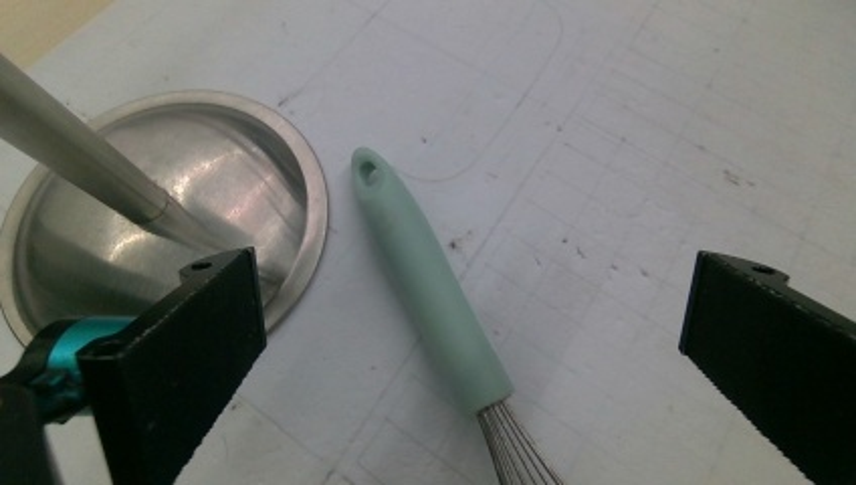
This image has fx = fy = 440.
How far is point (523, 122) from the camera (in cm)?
22.9
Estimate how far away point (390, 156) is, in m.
0.220
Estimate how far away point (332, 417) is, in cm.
17.6
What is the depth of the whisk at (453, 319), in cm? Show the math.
Actual span ≈ 2.3 cm
Edge pixels: (423, 335), (471, 310)
Span in the image = √((471 − 423)² + (335 − 310)²) = 54 px
Depth = focal length × actual span / span in the image = 440 × 2.3 / 54 = 18.7 cm
